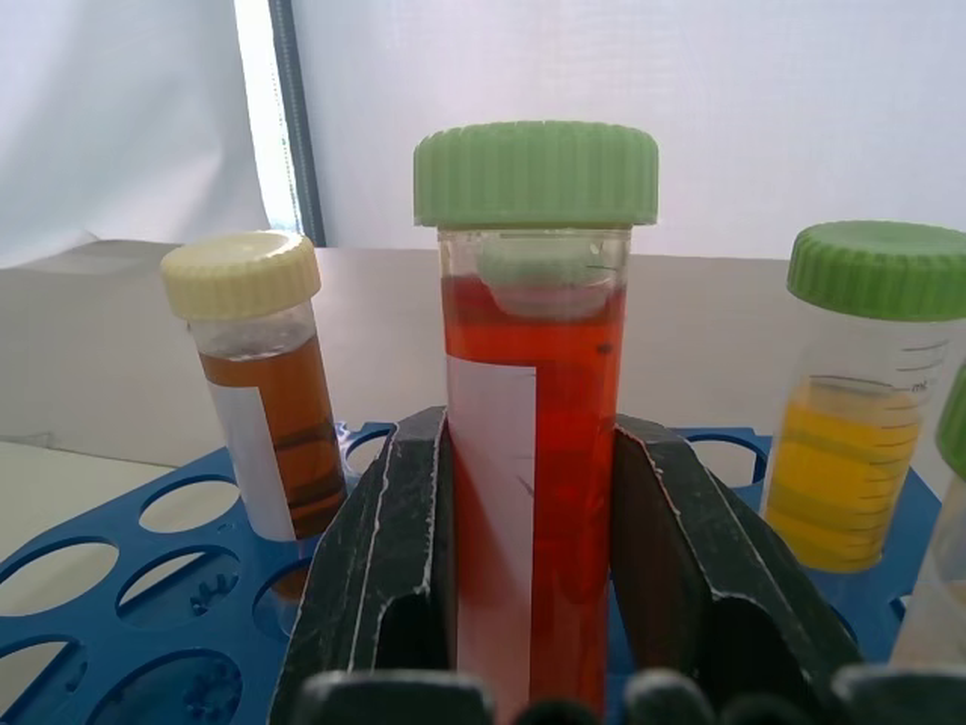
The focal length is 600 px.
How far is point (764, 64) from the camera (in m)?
0.694
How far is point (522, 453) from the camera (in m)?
0.075
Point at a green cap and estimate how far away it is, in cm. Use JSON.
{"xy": [529, 172], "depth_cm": 6.7}
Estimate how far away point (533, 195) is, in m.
0.067
